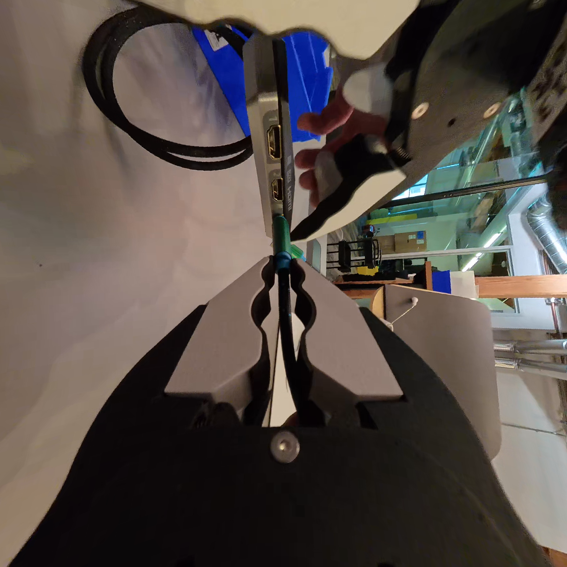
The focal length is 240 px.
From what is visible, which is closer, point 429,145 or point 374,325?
point 374,325

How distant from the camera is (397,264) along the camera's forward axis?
460.9 centimetres

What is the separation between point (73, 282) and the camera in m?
0.152

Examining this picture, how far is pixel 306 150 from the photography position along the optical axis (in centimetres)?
20.0

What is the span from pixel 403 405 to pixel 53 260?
194mm

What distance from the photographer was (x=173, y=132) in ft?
0.748

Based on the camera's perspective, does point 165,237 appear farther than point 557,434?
No

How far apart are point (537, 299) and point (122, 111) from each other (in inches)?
179.53

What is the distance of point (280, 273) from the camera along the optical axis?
13.0 cm

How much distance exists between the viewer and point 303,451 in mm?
49

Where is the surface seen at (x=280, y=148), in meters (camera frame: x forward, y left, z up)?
(0.107, 0.002, 0.061)

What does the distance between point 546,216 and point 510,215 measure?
630mm

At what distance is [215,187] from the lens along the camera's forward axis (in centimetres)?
28.0

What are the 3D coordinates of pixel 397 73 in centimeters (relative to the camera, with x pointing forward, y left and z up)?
(9.8, -4.7, 8.6)

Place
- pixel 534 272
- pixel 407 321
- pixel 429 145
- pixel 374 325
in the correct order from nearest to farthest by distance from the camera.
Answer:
1. pixel 374 325
2. pixel 429 145
3. pixel 407 321
4. pixel 534 272

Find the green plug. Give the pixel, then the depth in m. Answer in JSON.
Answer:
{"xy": [280, 236], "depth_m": 0.136}

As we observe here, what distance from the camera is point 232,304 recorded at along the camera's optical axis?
0.314 ft

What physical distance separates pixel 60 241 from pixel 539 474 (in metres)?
5.326
